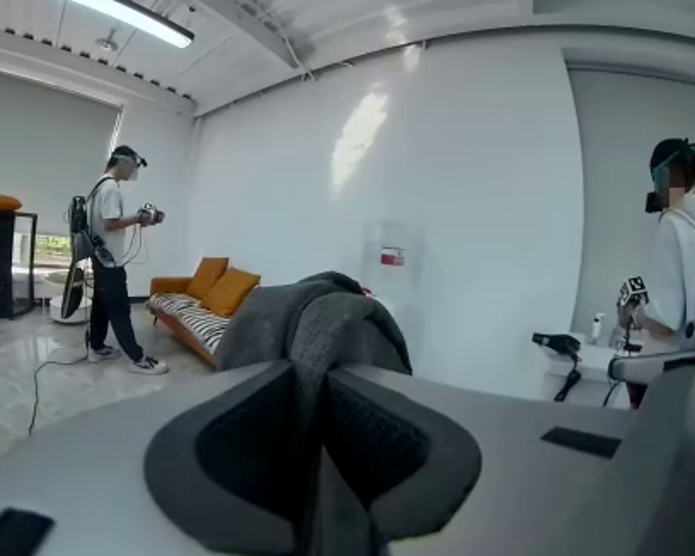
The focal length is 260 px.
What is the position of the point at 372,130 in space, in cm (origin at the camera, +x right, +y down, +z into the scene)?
(21.6, -108.8, 173.5)

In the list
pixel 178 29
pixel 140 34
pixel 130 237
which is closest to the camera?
pixel 178 29

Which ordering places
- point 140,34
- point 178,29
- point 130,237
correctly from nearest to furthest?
point 178,29 < point 140,34 < point 130,237

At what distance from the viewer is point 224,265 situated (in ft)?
8.064

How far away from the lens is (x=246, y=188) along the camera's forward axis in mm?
2367

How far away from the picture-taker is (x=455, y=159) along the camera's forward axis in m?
1.498

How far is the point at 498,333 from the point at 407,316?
55.3 centimetres

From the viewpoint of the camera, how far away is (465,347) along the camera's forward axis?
1.542 metres

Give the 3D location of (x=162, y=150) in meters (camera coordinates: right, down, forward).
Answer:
(-2.337, -1.586, 2.480)

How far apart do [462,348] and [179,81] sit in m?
3.830

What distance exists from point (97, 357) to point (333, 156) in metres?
2.457

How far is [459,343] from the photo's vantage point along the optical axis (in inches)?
61.47

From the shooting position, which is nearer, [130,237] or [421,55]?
[421,55]

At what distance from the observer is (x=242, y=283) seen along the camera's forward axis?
87.12 inches

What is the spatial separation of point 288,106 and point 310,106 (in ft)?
0.958

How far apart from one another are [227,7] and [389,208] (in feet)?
6.254

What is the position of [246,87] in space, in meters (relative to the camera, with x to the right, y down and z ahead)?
(-1.043, -2.049, 2.156)

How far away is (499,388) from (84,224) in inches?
110.63

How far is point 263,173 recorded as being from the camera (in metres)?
2.251

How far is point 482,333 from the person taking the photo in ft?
4.909

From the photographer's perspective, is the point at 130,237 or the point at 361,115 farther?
the point at 130,237

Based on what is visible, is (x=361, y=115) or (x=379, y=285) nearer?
(x=379, y=285)

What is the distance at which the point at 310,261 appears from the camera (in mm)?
2032
